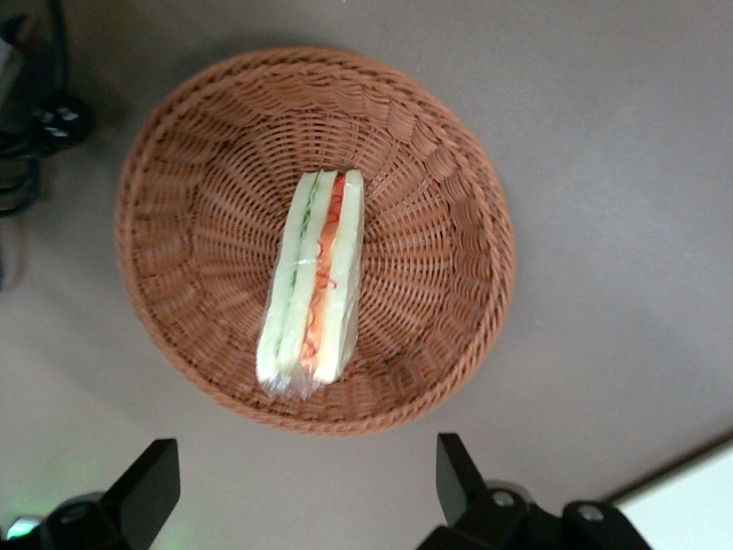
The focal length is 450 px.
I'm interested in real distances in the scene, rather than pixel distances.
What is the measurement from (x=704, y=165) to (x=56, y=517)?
39.4cm

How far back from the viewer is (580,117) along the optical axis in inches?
12.10

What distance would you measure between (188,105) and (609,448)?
0.441 metres

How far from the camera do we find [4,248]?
40.2 cm

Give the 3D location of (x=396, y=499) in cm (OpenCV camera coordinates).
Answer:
(2.8, 22.3, 45.3)

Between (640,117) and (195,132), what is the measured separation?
12.07 inches

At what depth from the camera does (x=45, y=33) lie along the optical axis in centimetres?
32.6

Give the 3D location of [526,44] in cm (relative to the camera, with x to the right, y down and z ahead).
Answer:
(10.5, -15.9, 29.6)

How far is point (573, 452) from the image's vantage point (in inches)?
15.96

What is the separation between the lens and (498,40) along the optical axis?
0.297m

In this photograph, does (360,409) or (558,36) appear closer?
(558,36)

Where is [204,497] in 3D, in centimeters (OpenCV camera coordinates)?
(-18.2, 23.9, 48.7)

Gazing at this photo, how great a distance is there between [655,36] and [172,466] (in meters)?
0.363

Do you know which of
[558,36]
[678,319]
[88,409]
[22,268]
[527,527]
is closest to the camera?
[527,527]

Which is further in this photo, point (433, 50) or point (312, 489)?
point (312, 489)

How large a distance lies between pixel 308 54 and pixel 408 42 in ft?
0.264

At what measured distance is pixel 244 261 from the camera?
1.170ft

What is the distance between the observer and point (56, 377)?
45.0 cm

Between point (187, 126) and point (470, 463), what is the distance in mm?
273

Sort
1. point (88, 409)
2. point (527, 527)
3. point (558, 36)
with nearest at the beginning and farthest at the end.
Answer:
point (527, 527) < point (558, 36) < point (88, 409)

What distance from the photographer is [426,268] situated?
1.138 feet

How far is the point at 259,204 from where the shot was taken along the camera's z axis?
34.4 centimetres

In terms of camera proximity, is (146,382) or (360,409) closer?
(360,409)
